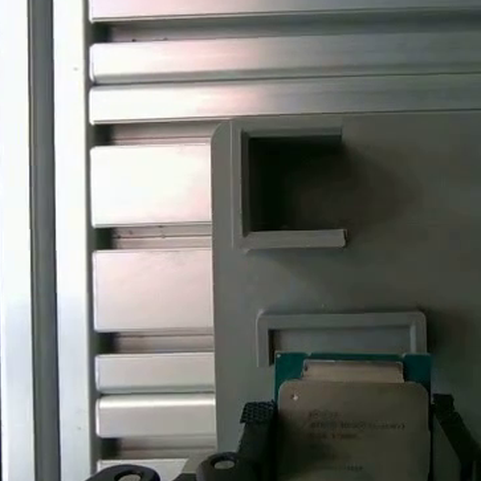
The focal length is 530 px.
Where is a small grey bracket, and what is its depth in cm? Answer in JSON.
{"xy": [367, 333], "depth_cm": 18.2}
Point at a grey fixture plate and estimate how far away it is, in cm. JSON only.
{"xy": [426, 191], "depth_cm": 19.4}
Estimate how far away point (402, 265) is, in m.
0.19
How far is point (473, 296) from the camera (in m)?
0.19
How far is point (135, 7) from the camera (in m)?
0.20
